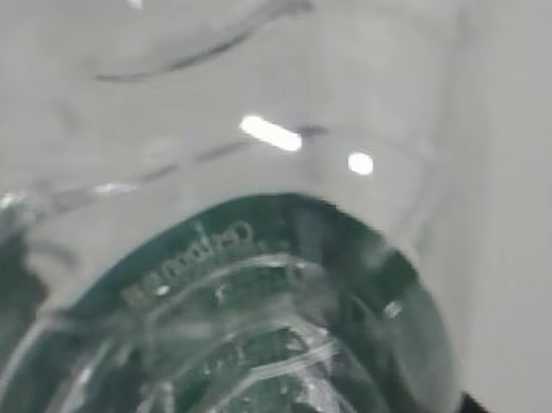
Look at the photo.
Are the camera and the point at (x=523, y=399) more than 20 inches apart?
No
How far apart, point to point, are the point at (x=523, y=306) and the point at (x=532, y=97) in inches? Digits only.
3.5
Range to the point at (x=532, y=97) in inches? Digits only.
12.5
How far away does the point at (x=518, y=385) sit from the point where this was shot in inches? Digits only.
13.4
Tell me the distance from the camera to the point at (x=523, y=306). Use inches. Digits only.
13.1
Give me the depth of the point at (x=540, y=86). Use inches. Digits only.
12.4
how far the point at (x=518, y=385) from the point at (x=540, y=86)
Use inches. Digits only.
5.1
